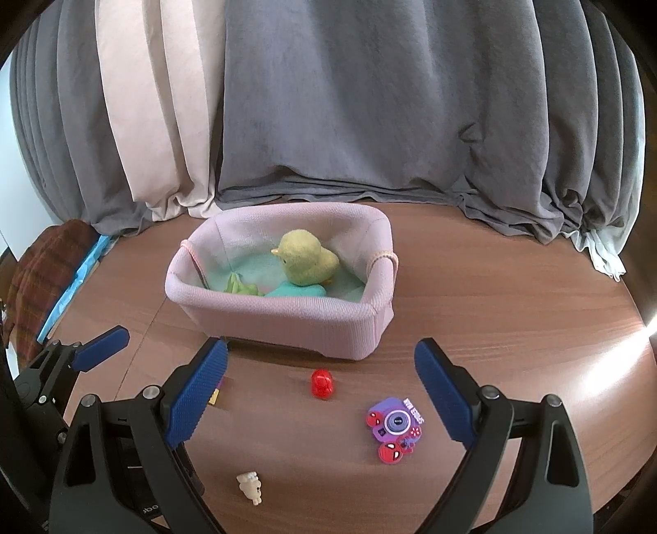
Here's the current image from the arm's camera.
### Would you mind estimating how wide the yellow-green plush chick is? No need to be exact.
around 3 inches

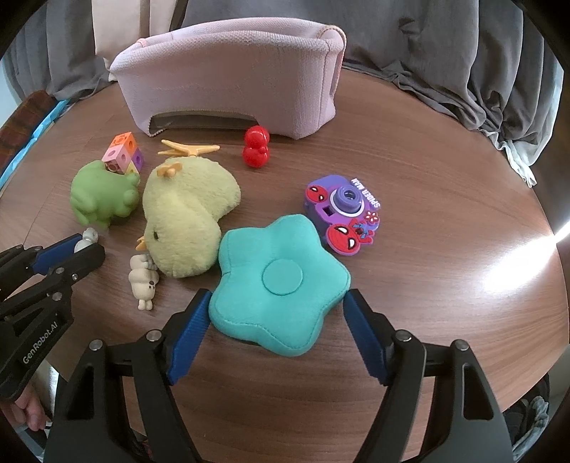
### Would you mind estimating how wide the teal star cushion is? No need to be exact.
around 3 inches

